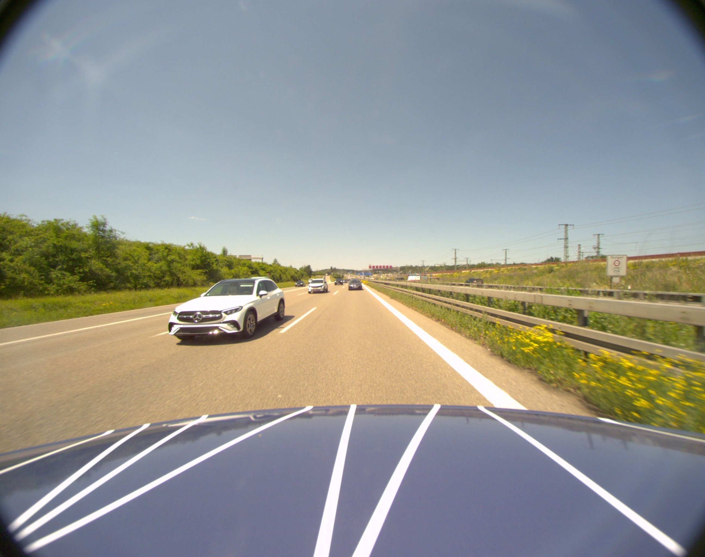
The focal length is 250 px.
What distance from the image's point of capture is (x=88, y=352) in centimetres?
633

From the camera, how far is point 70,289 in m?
18.1

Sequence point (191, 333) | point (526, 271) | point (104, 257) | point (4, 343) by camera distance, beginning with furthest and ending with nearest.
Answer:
point (526, 271), point (104, 257), point (4, 343), point (191, 333)

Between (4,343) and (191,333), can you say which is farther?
(4,343)

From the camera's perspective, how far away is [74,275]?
1985cm

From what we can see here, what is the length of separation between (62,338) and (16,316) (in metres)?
8.46

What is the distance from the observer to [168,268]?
2778 centimetres

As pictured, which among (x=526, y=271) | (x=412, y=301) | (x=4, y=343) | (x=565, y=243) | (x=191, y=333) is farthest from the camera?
(x=565, y=243)

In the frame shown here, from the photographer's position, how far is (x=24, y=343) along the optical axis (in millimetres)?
7559

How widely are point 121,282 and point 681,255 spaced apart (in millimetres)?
56897

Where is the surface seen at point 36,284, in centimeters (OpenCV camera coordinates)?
(-2126, 19, 1657)

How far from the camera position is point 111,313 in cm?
1420

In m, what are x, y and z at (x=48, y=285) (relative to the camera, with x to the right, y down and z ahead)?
(-21.68, 0.27, 17.59)

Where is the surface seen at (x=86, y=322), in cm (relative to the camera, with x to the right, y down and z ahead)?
(-1250, 191, 1159)

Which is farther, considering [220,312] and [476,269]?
[476,269]

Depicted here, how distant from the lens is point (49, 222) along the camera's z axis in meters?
23.2

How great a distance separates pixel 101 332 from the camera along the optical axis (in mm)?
8892

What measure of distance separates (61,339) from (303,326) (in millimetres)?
7662

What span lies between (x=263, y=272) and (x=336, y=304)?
50446 mm

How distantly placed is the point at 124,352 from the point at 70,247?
74.0 feet

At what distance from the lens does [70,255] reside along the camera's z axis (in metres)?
19.7

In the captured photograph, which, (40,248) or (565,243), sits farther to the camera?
(565,243)

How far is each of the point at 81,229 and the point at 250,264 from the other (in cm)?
2969
